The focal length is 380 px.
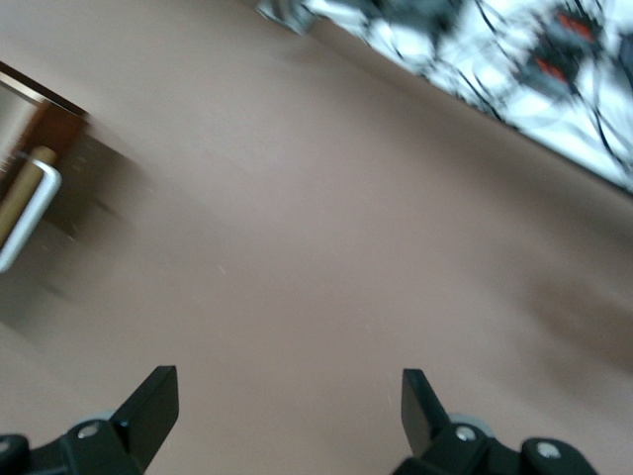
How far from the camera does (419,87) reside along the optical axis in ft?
2.113

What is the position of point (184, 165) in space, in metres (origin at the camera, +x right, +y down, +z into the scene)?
(-0.234, -0.127, 0.663)

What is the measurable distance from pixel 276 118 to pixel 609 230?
57.8 cm

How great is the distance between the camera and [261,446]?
0.632 meters

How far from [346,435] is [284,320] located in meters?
0.214

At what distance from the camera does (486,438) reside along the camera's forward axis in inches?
4.05

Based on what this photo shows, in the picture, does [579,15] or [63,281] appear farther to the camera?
[63,281]

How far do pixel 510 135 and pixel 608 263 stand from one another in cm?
26.0

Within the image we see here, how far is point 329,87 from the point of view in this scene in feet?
2.145

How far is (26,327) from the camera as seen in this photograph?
0.666 m

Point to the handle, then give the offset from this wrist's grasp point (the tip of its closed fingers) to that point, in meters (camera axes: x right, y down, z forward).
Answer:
(25, 223), offset (-0.387, -0.081, 0.350)

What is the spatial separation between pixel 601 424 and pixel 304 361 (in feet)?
1.578

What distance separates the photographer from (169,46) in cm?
67.7

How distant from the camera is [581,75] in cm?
49.2

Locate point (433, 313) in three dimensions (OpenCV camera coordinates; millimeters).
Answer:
(187, 121, 624)

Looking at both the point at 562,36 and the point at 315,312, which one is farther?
the point at 315,312

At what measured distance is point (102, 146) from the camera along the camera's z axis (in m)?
0.674
